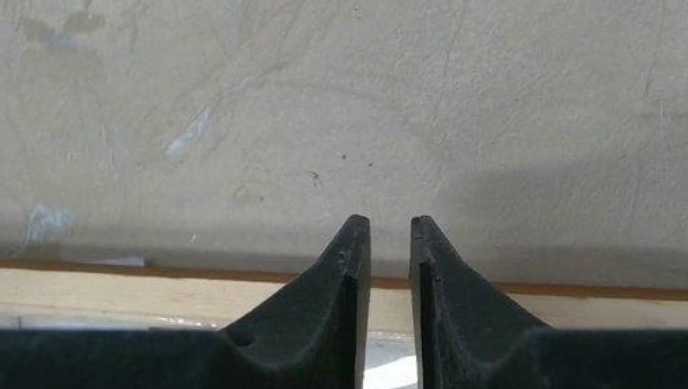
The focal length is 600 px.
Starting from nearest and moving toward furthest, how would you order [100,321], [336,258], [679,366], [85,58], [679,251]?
[679,366] < [336,258] < [679,251] < [100,321] < [85,58]

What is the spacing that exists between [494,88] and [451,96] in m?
0.014

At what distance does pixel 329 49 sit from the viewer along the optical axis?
198 mm

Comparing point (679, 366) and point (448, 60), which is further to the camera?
point (448, 60)

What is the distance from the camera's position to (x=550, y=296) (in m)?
0.154

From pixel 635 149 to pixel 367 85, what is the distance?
0.279 feet

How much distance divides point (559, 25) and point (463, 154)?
49 mm

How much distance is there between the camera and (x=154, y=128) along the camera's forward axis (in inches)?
8.73

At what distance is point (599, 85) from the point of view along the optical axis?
16.8cm

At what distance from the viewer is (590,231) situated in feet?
0.555

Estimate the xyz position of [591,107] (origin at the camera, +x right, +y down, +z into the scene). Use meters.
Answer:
(0.074, -0.026, 0.169)

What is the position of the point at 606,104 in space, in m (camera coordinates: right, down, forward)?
(0.078, -0.027, 0.168)

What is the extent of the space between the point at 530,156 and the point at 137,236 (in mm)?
142

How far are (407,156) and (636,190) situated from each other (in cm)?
6.9

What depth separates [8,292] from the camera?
212mm

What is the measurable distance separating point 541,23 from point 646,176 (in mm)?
55

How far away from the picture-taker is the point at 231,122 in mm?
211

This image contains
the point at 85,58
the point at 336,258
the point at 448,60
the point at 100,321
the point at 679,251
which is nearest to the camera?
the point at 336,258

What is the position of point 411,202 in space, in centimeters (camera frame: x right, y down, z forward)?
(2.2, 0.2, 18.8)

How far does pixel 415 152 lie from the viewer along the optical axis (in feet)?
0.616

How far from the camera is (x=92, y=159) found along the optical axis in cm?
23.1

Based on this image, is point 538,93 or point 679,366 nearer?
point 679,366
